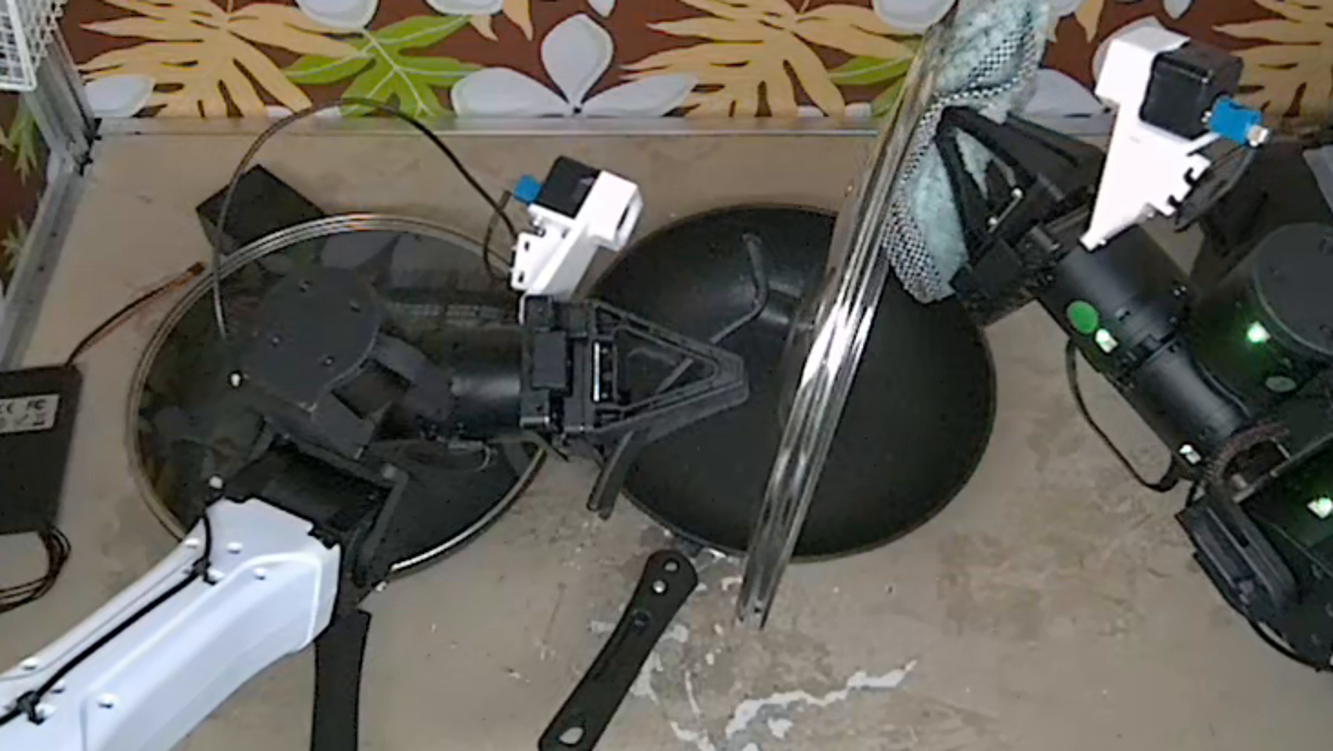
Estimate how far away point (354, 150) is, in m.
1.237
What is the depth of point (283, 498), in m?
0.618
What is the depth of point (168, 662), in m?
0.511
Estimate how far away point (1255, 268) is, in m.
0.506
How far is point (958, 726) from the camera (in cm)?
88.8
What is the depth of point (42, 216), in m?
1.229
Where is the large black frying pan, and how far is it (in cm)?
(357, 380), 58.0 cm
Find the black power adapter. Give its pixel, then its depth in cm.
(20, 456), 100.0 cm
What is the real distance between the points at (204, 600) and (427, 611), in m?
0.410
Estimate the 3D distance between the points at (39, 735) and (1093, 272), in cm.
45.3
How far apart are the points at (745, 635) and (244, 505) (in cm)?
43.2
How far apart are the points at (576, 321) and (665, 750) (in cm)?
38.4
